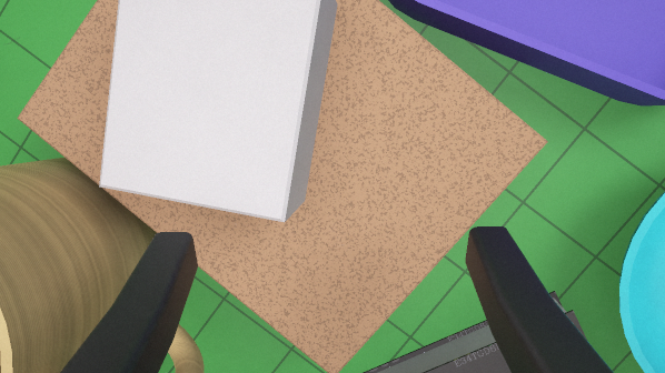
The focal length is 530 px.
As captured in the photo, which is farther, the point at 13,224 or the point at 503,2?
the point at 503,2

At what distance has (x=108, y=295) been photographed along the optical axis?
17.0 centimetres

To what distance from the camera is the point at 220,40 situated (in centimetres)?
13.3

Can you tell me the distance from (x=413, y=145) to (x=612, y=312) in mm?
111

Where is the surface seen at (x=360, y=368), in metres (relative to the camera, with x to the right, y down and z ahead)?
(0.012, 0.076, 0.219)

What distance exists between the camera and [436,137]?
16.7 centimetres

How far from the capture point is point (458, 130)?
16.6 cm

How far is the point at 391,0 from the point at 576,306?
13.8 cm

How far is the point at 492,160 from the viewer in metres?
0.166

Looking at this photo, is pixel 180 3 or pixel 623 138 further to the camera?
pixel 623 138

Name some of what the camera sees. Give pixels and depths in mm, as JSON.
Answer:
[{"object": "block", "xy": [217, 96], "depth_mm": 135}, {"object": "box", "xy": [365, 185], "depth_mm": 171}, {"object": "mug", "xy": [55, 272], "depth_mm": 146}]

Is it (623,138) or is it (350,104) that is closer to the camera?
(350,104)

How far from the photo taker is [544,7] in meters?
0.189

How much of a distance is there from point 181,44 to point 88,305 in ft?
0.275

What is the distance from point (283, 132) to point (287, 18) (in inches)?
1.11

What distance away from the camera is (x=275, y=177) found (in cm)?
13.6

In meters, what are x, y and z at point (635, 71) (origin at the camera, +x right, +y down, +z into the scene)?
(0.109, -0.042, 0.189)

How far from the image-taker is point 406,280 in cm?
17.4
